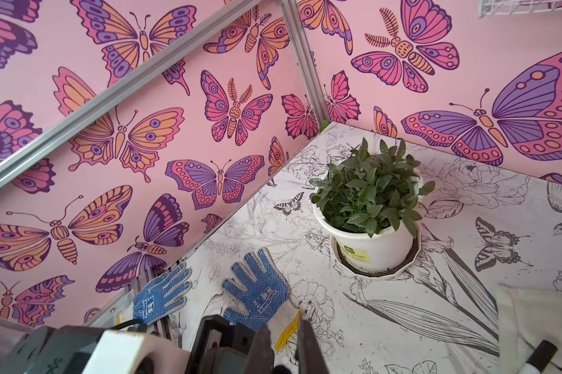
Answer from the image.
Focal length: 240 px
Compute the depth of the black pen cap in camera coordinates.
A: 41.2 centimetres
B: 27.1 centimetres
B
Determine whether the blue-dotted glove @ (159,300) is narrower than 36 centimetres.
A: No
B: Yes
B
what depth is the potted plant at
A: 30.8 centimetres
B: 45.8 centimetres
A
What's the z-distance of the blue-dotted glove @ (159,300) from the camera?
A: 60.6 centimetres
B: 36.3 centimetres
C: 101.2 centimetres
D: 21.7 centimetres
A
